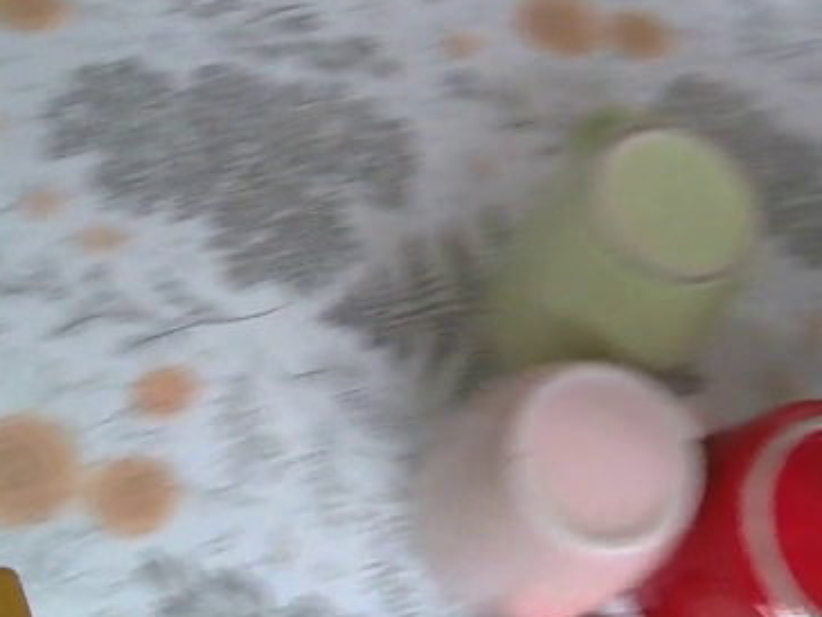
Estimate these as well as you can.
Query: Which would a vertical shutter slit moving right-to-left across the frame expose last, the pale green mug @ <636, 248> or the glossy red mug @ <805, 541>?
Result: the pale green mug
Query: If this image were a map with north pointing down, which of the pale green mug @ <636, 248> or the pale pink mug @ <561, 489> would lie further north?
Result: the pale pink mug
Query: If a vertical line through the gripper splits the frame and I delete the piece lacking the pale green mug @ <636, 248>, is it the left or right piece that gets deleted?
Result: left
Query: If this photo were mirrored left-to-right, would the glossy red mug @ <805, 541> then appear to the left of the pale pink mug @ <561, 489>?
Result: yes
